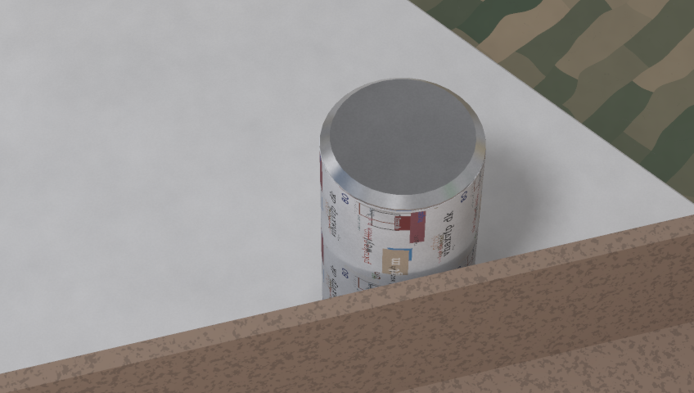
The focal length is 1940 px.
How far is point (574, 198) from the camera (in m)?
0.90
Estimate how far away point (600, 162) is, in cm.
91.0
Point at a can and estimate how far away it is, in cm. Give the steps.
Pixel: (398, 185)
Edge pixels: (401, 78), (405, 280)
Apparent span = √((405 - 401)² + (280 - 78)²) = 202 px
Physical span ≈ 8.2 cm
Depth = focal length · physical span / apparent span = 1940 · 8.2 / 202 = 78.8 cm
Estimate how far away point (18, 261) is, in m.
0.88
